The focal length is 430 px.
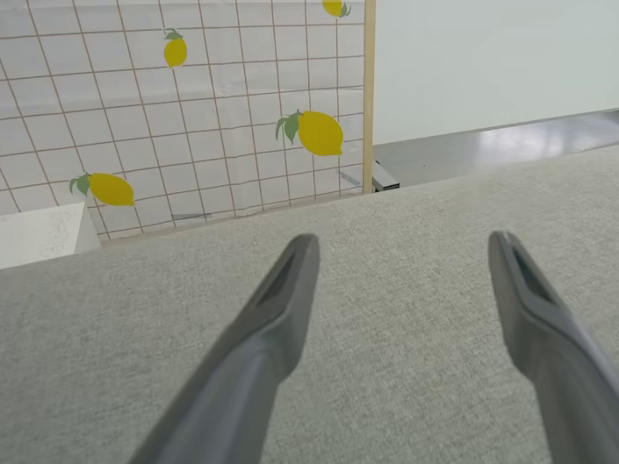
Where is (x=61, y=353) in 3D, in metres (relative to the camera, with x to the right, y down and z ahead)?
(-0.091, 0.045, 0.175)

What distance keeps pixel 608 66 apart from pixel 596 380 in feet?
4.528

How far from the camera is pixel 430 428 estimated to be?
13.1cm

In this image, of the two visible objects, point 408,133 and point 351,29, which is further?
point 408,133

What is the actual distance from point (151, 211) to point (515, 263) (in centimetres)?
72.4

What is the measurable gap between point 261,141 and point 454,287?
58.8 cm

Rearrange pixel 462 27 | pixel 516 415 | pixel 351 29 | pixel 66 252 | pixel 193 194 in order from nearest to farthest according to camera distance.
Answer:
pixel 516 415 < pixel 66 252 < pixel 351 29 < pixel 193 194 < pixel 462 27

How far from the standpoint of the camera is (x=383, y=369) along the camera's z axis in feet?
0.498

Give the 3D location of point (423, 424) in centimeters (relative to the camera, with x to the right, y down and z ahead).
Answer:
(3.6, 6.1, 13.2)

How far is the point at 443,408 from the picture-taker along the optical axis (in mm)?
136

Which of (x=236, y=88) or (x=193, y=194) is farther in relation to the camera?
(x=193, y=194)

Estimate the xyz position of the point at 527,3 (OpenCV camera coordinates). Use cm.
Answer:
(50.1, -53.4, 89.3)

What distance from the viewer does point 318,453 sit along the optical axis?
0.129 meters

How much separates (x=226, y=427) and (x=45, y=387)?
0.124 metres

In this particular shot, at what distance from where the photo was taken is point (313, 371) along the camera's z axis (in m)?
0.155

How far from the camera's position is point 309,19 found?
641mm

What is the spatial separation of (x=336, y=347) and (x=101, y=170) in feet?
2.057

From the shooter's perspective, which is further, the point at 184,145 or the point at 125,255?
the point at 184,145

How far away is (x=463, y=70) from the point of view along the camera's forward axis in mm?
945

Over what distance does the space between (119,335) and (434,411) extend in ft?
0.403

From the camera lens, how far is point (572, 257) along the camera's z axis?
0.196 metres

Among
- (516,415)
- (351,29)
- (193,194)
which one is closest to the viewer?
(516,415)

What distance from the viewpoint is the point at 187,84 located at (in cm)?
65.0
